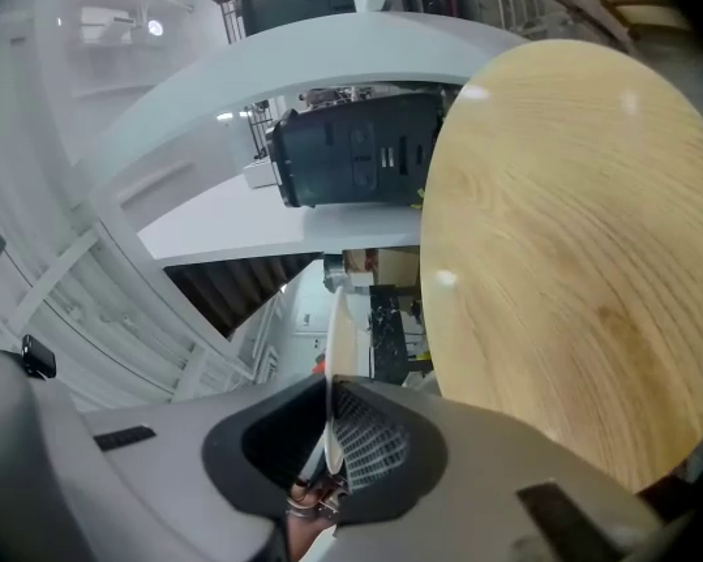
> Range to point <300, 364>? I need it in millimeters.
Approximately 3219 millimeters.
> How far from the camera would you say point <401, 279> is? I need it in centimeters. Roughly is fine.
That's 122 centimeters.
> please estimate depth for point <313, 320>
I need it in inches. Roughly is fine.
About 150 inches from the camera.
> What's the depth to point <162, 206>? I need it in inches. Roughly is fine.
That's 127 inches.
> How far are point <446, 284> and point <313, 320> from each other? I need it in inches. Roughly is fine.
Just about 143 inches.
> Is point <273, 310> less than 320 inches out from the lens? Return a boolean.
True
